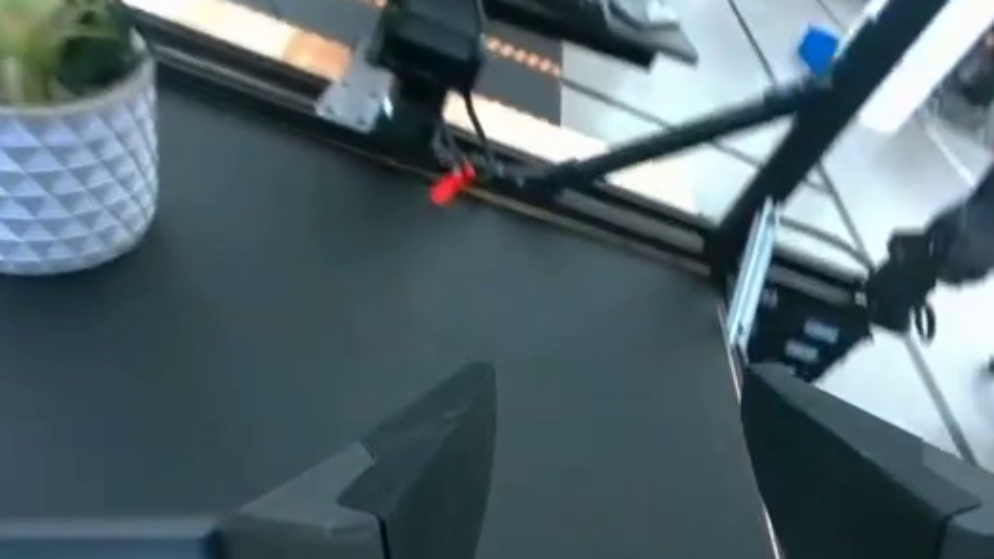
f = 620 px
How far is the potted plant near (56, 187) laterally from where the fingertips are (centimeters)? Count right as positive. -29.6
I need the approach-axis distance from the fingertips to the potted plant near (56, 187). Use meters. 0.240
